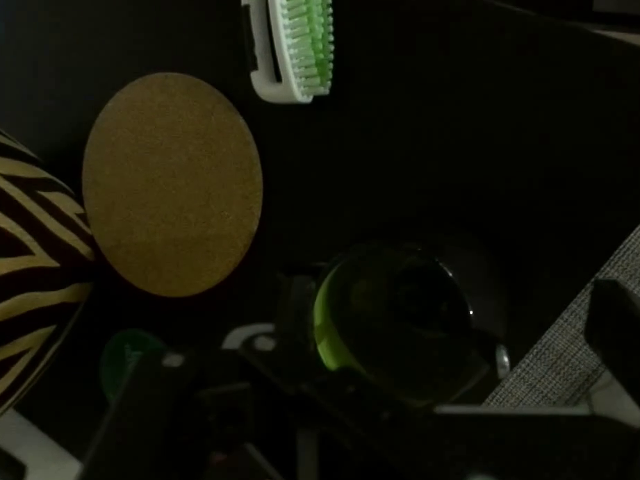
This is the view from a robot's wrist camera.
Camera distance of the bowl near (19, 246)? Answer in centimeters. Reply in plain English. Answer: The distance from the camera to the bowl near (19, 246) is 35.0 centimeters.
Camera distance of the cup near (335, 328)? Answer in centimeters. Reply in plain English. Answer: The distance from the camera to the cup near (335, 328) is 28.6 centimeters.
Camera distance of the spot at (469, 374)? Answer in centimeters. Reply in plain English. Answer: The distance from the camera to the spot at (469, 374) is 26.2 centimeters.
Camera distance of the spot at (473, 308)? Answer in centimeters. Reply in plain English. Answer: The distance from the camera to the spot at (473, 308) is 22.8 centimeters.
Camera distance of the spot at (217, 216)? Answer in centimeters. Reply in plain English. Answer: The distance from the camera to the spot at (217, 216) is 41.8 centimeters.
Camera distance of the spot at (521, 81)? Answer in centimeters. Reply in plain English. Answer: The distance from the camera to the spot at (521, 81) is 30.9 centimeters.
